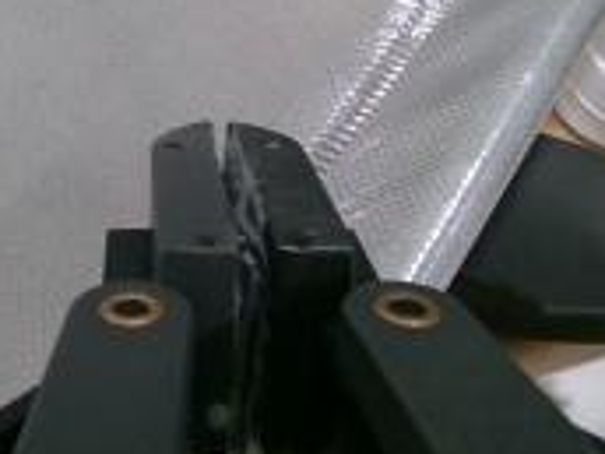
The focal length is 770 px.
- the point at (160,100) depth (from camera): 0.134 m
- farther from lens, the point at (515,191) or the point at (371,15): The point at (515,191)
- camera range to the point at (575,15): 0.142 m
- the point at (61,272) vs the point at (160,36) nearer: The point at (61,272)
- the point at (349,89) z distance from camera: 0.139 m
